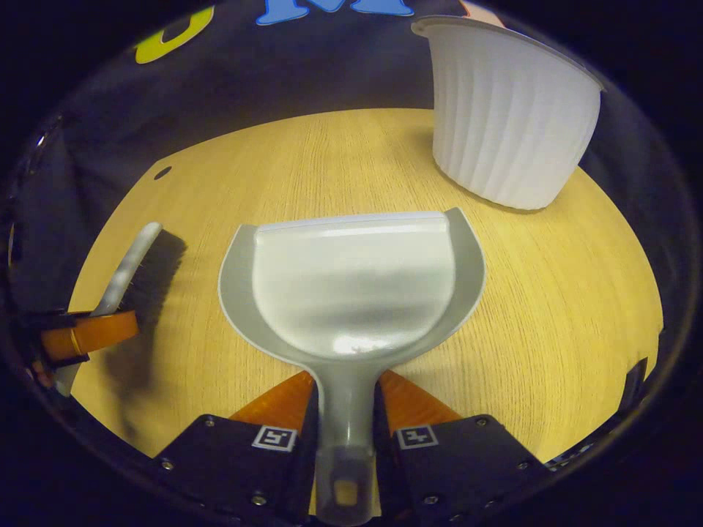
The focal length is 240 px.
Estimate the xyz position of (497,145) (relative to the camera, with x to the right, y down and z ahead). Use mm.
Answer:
(128, -119, 151)

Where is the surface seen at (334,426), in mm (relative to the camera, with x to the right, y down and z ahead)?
(-8, 92, 90)

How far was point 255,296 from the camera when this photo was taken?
0.171 metres

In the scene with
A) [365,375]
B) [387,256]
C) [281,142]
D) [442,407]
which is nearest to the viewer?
[442,407]

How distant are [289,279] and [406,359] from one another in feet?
0.354

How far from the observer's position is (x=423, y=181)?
232 mm

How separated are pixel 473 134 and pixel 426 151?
0.112 metres

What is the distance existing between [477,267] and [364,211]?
11.6cm

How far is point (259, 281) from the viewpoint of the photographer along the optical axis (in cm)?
17.8

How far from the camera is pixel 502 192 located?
0.188 metres

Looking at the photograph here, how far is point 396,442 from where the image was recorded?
0.059m

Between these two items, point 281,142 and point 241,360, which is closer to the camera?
point 241,360

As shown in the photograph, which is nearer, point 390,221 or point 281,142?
point 390,221

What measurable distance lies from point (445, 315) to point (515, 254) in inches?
4.04

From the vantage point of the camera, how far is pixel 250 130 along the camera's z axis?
0.363 meters

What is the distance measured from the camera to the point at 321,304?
165 millimetres

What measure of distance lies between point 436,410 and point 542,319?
13.3 centimetres

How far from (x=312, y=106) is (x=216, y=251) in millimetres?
372

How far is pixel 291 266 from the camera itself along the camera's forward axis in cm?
18.1

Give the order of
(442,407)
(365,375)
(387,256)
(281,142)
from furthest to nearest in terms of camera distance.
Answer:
(281,142) > (387,256) > (365,375) > (442,407)

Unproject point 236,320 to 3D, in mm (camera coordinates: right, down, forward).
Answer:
(-77, 42, 138)

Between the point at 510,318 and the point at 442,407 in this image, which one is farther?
the point at 510,318

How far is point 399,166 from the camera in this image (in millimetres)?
250
